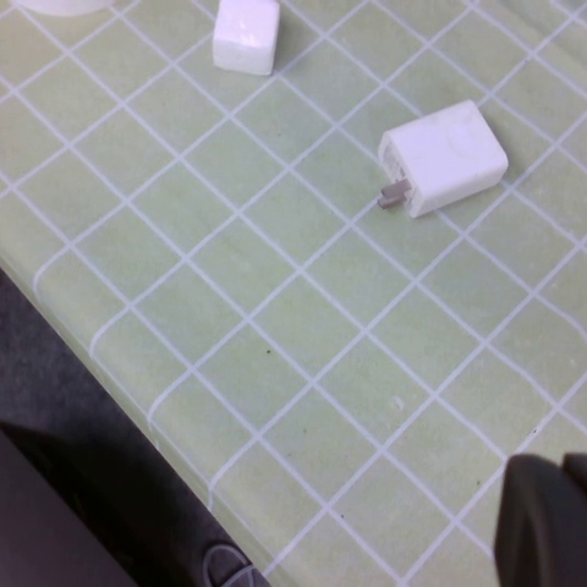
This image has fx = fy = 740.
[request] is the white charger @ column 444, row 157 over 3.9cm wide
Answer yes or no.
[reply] yes
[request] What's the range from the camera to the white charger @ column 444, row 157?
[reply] 38.5cm
